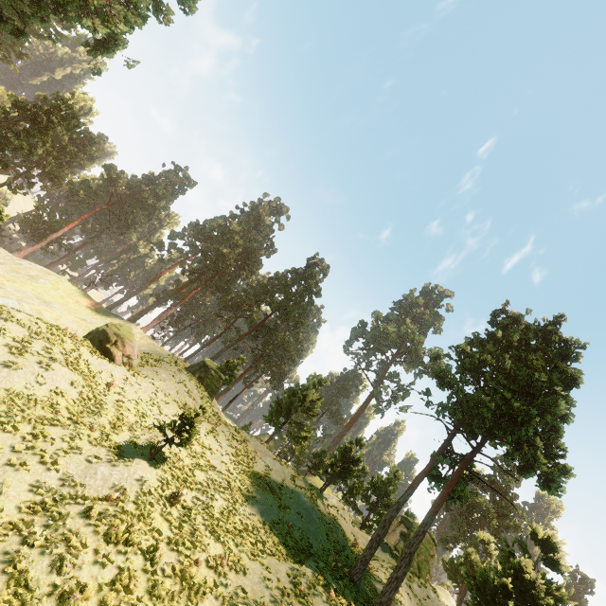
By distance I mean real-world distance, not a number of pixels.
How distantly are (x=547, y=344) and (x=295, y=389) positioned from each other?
2263 centimetres

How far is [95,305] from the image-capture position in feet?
162

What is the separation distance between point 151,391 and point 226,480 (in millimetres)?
9399

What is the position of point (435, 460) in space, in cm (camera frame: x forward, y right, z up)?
(2175, 948, -1132)

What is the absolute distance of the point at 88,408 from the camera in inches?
661

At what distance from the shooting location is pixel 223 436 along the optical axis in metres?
24.1

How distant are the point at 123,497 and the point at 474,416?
64.1 ft

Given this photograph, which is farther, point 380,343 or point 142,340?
point 380,343

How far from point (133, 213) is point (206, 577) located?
2632 inches

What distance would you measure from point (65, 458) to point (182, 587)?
7.02 meters

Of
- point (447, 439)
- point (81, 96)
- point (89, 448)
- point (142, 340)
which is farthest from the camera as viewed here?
point (81, 96)

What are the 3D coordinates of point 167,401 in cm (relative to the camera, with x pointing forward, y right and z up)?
(2338, -1048, -763)

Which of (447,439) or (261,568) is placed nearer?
(261,568)

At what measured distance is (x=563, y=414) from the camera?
2042 cm

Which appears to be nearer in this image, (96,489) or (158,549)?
(158,549)

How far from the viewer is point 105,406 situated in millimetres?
17812

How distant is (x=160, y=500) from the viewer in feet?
43.3

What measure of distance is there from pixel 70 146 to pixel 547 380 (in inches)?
2715

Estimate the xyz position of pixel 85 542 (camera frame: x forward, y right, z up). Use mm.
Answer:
(9680, -6942, -7638)

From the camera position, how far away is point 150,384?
23.3 meters

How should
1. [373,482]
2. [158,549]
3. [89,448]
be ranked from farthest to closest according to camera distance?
[373,482] → [89,448] → [158,549]

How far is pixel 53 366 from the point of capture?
1667cm

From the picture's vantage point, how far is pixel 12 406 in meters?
13.3
